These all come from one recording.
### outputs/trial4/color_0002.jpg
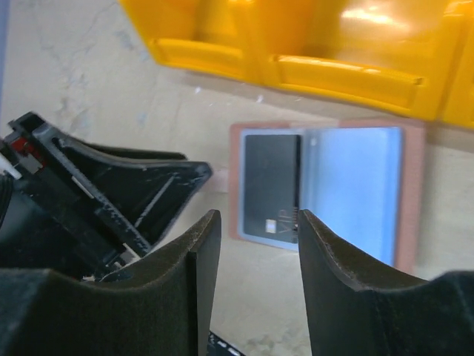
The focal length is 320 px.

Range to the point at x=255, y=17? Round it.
about 0.19 m
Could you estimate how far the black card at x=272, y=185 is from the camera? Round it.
about 0.26 m
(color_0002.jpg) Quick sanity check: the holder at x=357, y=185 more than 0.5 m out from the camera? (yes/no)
no
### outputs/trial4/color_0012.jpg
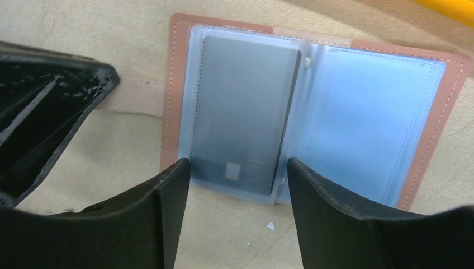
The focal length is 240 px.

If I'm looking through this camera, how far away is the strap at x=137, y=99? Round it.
about 0.16 m
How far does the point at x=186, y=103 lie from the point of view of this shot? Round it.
about 0.15 m
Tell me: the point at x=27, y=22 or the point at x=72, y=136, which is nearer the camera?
the point at x=72, y=136
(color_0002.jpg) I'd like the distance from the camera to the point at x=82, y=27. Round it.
about 0.42 m
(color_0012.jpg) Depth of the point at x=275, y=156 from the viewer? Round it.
about 0.14 m
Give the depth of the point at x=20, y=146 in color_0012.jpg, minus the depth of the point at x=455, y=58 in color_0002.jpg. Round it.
-0.04 m
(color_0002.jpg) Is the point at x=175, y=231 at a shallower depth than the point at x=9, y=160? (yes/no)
no
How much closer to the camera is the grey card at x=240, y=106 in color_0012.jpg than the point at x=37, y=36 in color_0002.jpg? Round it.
0.34 m
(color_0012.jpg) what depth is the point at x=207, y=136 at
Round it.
about 0.15 m
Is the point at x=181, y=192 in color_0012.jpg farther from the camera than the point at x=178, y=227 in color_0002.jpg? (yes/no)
no
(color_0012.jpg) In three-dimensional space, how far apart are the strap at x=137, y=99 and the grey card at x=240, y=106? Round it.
about 0.07 m
